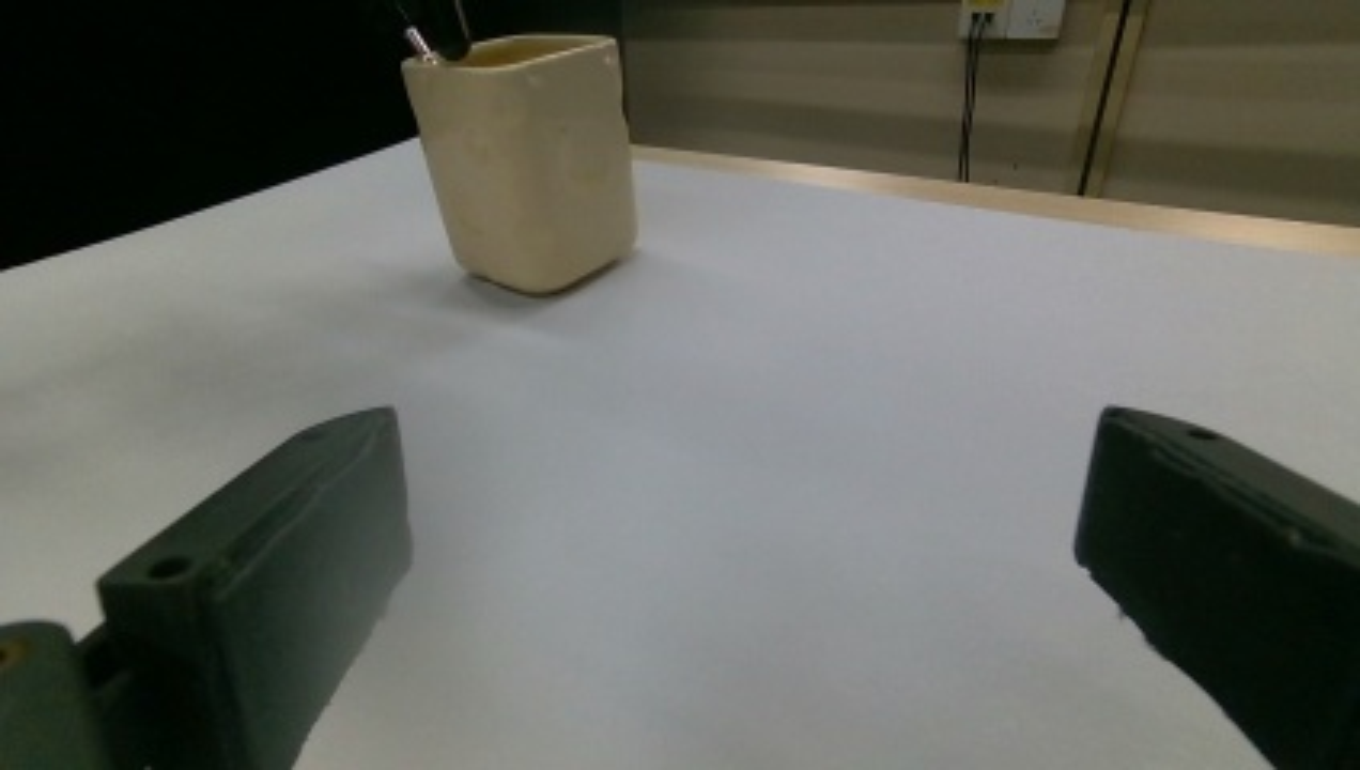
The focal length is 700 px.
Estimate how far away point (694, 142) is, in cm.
170.5
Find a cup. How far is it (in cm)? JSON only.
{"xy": [518, 107], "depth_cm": 29.3}
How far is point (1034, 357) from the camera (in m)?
0.267
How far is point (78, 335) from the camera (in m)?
0.360
